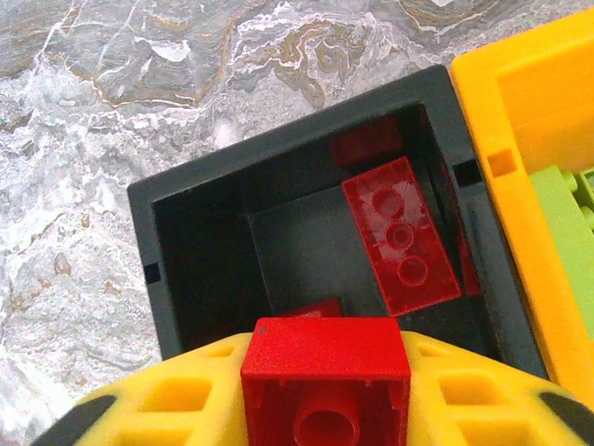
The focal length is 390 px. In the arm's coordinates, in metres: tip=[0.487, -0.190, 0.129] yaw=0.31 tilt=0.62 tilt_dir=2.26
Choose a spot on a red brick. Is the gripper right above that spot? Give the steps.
Red brick: pixel (325, 363)
Going straight down, the gripper lands at: (323, 356)
Offset right in the image ~ 0.007 m
Offset up in the image ~ 0.004 m
Image right, in the arm's axes = (cos(yaw), sin(yaw)) = (cos(0.31), sin(0.31)) = (0.952, 0.305)
Image up, in the arm's axes = (-sin(yaw), cos(yaw)) = (-0.305, 0.952)
Move = offset right * image right + offset up * image up = 0.007 * (0.952, 0.305) + 0.004 * (-0.305, 0.952) = (0.005, 0.006) m
Target = tip + move = (0.487, -0.190) + (0.005, 0.006) = (0.492, -0.184) m
Distance to move = sqrt(0.005**2 + 0.006**2) = 0.008 m
Lined up (within 0.02 m)? 0.008 < 0.02, so yes
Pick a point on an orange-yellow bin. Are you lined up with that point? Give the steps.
Orange-yellow bin: pixel (529, 113)
Going straight down, the gripper lands at: (323, 356)
Offset right in the image ~ 0.060 m
Offset up in the image ~ 0.071 m
Image right, in the arm's axes = (cos(yaw), sin(yaw)) = (cos(0.31), sin(0.31)) = (0.952, 0.305)
Image up, in the arm's axes = (-sin(yaw), cos(yaw)) = (-0.305, 0.952)
Move = offset right * image right + offset up * image up = 0.060 * (0.952, 0.305) + 0.071 * (-0.305, 0.952) = (0.035, 0.086) m
Target = tip + move = (0.487, -0.190) + (0.035, 0.086) = (0.522, -0.104) m
Distance to move = sqrt(0.035**2 + 0.086**2) = 0.093 m
Lined up (within 0.02 m)? 0.093 >= 0.02, so no
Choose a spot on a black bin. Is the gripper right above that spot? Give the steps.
Black bin: pixel (186, 260)
Going straight down, the gripper lands at: (323, 356)
Offset right in the image ~ -0.066 m
Offset up in the image ~ 0.023 m
Image right, in the arm's axes = (cos(yaw), sin(yaw)) = (cos(0.31), sin(0.31)) = (0.952, 0.305)
Image up, in the arm's axes = (-sin(yaw), cos(yaw)) = (-0.305, 0.952)
Move = offset right * image right + offset up * image up = -0.066 * (0.952, 0.305) + 0.023 * (-0.305, 0.952) = (-0.070, 0.002) m
Target = tip + move = (0.487, -0.190) + (-0.070, 0.002) = (0.417, -0.188) m
Distance to move = sqrt((-0.070)**2 + 0.002**2) = 0.070 m
Lined up (within 0.02 m)? 0.070 >= 0.02, so no
